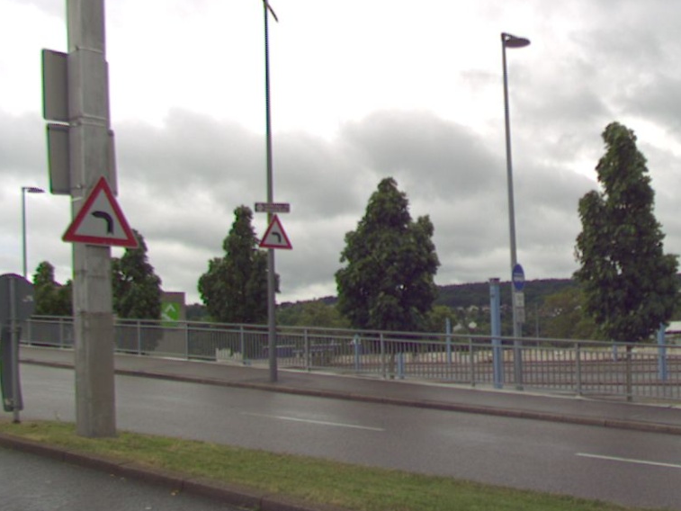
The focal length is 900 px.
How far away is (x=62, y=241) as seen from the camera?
379 inches

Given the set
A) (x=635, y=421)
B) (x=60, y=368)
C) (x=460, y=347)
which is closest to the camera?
(x=635, y=421)

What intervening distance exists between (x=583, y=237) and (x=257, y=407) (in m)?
6.44

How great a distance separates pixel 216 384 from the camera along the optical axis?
19630 mm

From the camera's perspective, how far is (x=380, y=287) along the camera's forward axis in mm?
20120

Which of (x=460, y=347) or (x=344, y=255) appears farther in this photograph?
(x=344, y=255)

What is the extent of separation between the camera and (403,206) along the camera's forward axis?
2086cm

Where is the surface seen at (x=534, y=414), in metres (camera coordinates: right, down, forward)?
(3.13, 2.48, 14.06)

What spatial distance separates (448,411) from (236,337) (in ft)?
33.4

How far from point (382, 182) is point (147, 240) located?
11.7 m

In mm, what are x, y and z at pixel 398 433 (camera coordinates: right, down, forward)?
(791, 2307, 11924)

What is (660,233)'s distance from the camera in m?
15.7

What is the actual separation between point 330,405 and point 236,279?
927cm

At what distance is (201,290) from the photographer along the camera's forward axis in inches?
970

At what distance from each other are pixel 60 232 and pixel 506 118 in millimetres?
11747

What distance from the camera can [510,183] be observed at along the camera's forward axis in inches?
742

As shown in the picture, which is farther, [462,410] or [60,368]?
[60,368]

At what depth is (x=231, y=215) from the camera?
82.4 ft

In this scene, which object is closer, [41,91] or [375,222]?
[41,91]

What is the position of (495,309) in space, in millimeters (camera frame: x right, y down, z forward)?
(5967, 1991, 33982)

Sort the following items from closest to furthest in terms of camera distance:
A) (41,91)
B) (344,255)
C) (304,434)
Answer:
1. (41,91)
2. (304,434)
3. (344,255)

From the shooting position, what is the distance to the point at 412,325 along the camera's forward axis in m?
19.9

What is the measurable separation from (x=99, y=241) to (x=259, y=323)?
49.3ft
